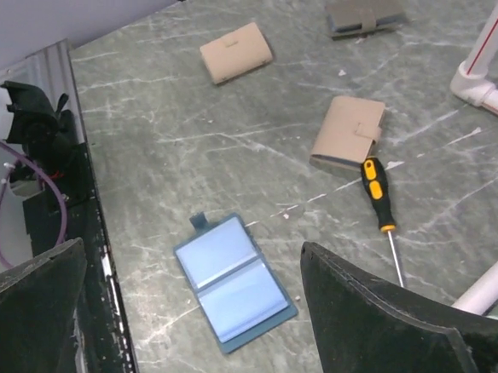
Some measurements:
Question: what's the forward distance to the screwdriver at (375, 183) from the fingertips along the tool axis
Answer: 9.6 inches

Question: The screwdriver at (375, 183) left of the gripper?
Answer: No

